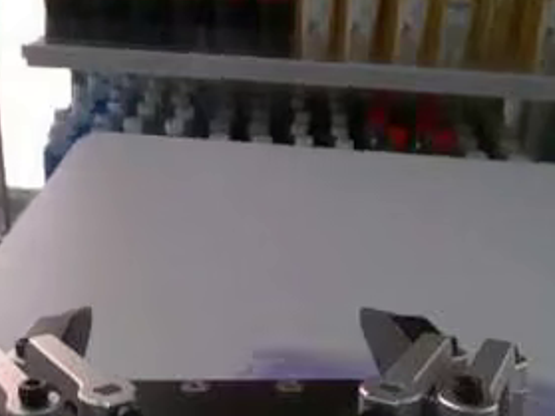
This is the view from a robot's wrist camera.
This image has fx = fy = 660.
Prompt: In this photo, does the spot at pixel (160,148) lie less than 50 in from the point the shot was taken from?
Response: Yes

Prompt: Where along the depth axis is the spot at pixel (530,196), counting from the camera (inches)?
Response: The distance from the camera to the spot at pixel (530,196) is 20.6 in.

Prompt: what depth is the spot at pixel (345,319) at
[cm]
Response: The spot at pixel (345,319) sits 37.7 cm from the camera.

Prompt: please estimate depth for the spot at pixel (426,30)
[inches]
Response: The spot at pixel (426,30) has a depth from the camera of 42.0 in.

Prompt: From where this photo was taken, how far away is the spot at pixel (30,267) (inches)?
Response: The spot at pixel (30,267) sits 15.1 in from the camera.

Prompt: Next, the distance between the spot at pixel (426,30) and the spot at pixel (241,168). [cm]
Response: The distance from the spot at pixel (426,30) to the spot at pixel (241,168) is 64.9 cm.

